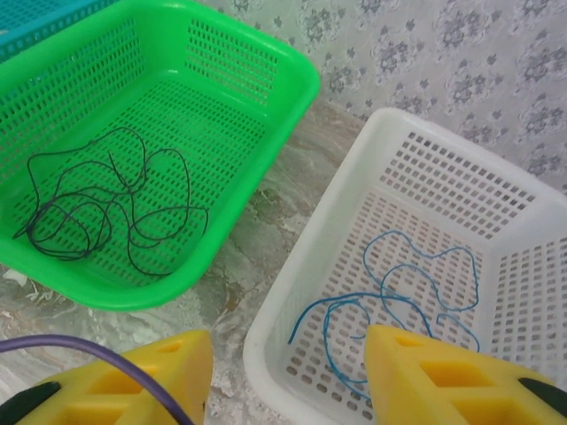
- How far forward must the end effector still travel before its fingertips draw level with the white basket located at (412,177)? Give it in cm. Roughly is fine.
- approximately 35 centimeters
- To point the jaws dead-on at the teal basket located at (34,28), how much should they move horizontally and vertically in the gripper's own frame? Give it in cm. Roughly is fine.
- 25 centimeters to the left and 9 centimeters up
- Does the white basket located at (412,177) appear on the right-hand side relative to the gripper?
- yes
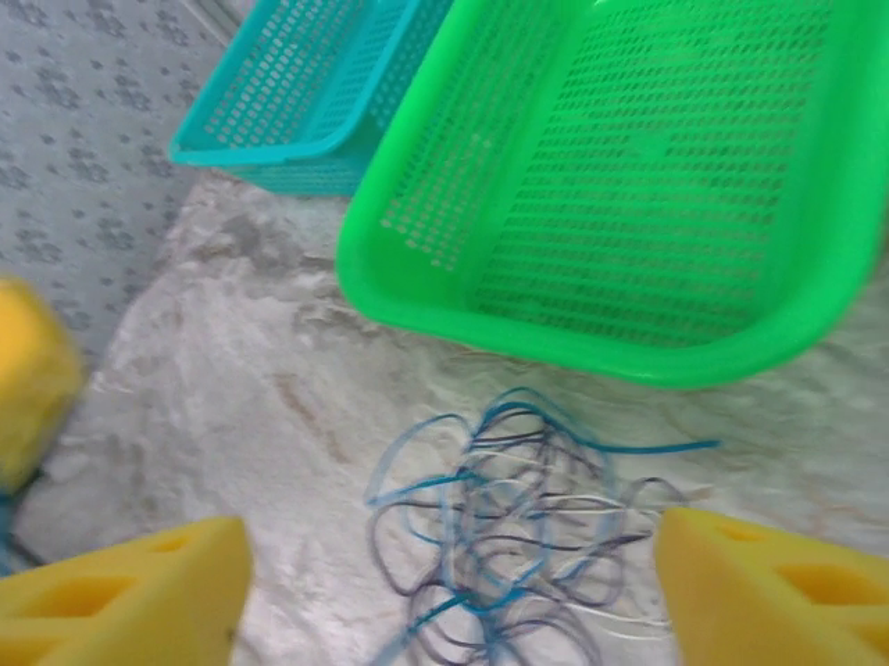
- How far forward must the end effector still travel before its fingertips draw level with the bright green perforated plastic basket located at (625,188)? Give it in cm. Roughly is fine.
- approximately 29 centimeters
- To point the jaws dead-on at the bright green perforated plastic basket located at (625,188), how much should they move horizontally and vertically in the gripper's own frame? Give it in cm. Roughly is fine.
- 12 centimeters to the right and 1 centimeter up
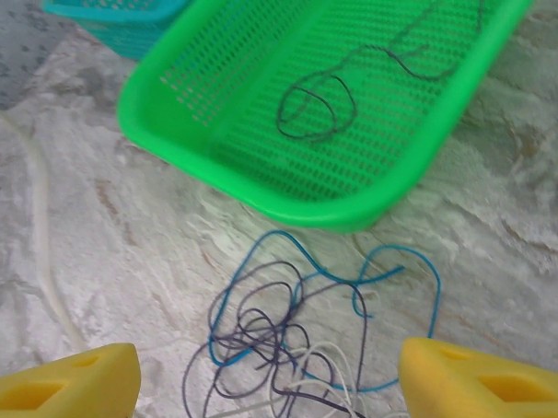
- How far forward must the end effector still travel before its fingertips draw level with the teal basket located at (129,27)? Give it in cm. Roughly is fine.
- approximately 37 centimeters
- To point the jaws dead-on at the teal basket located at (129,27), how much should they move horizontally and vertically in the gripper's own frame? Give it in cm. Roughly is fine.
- 15 centimeters to the left and 10 centimeters up
